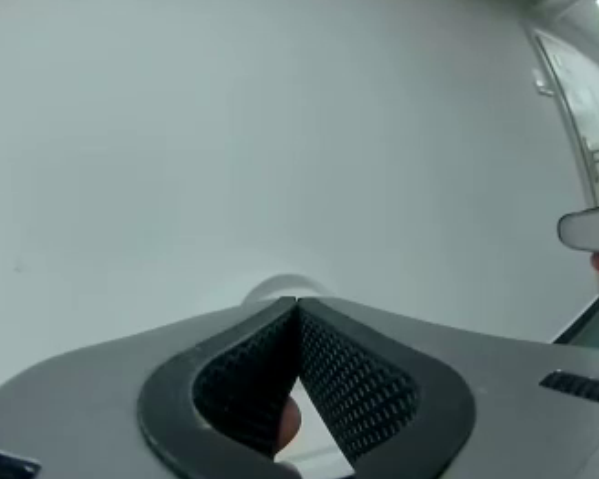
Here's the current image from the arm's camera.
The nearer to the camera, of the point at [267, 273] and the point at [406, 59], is the point at [267, 273].
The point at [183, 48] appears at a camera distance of 71.3 centimeters.
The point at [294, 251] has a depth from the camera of 78.4 centimeters.
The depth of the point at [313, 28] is 84.6 centimeters.
